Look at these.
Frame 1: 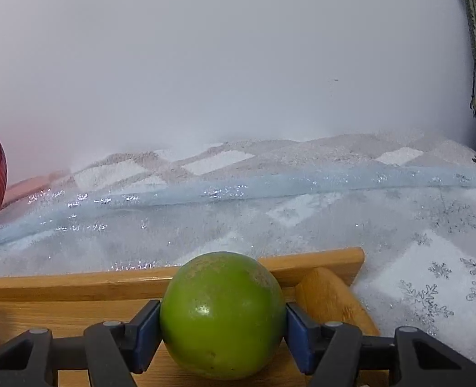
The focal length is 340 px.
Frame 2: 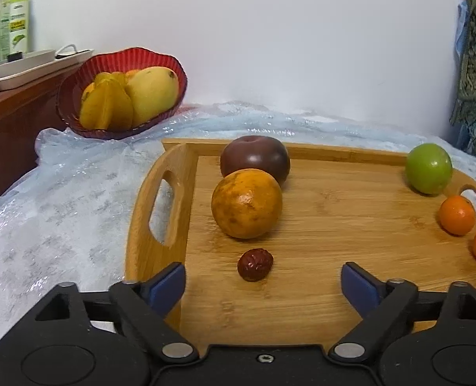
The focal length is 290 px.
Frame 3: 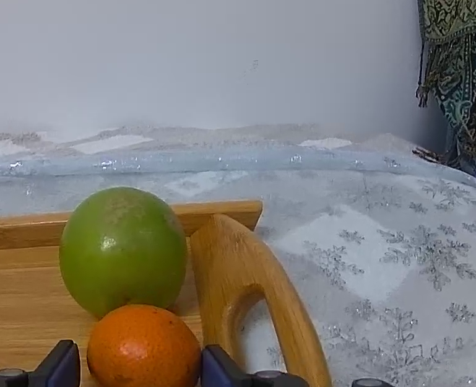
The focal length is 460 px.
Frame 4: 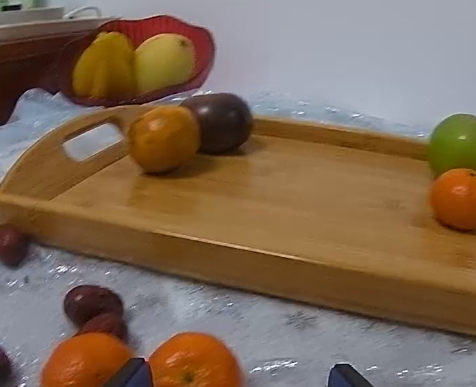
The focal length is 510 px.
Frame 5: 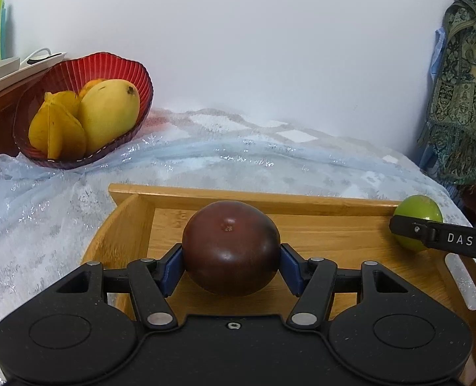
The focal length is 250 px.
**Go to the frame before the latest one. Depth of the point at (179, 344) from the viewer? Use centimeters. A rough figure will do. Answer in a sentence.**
The point at (179, 344) appears at a camera distance of 18 cm.

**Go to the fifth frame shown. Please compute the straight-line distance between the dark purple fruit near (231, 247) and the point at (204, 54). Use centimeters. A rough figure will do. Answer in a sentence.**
Measured in 3D, the distance from the dark purple fruit near (231, 247) to the point at (204, 54) is 45 cm.

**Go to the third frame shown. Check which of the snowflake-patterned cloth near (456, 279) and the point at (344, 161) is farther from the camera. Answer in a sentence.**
Comparing the point at (344, 161) and the snowflake-patterned cloth near (456, 279), the more distant object is the point at (344, 161).

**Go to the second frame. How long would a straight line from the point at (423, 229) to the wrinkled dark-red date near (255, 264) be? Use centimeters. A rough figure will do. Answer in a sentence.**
The distance of the point at (423, 229) from the wrinkled dark-red date near (255, 264) is about 18 cm.

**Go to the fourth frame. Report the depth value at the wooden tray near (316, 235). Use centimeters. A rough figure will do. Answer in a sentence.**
The estimated depth of the wooden tray near (316, 235) from the camera is 29 cm.

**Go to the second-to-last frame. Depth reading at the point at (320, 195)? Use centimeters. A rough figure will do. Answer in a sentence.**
The z-distance from the camera to the point at (320, 195) is 35 cm.

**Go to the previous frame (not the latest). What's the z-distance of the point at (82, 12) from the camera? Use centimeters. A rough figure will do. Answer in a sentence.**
The point at (82, 12) sits 90 cm from the camera.

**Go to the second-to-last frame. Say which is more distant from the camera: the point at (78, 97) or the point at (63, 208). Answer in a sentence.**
Seen from the camera, of the point at (78, 97) and the point at (63, 208) the further one is the point at (78, 97).

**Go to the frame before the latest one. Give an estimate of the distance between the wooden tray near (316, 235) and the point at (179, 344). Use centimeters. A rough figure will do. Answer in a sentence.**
The real-world distance between the wooden tray near (316, 235) and the point at (179, 344) is approximately 13 cm.

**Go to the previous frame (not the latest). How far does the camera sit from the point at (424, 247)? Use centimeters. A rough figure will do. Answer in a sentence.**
The distance between the lens and the point at (424, 247) is 28 cm.

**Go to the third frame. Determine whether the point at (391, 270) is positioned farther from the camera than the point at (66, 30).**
no

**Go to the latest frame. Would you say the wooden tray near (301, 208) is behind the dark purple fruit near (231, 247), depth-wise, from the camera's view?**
yes

